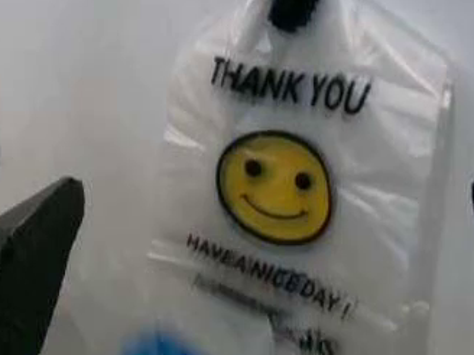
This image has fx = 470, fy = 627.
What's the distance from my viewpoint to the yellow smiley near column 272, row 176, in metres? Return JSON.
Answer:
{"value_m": 0.494}
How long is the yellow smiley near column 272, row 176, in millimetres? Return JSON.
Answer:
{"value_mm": 124}
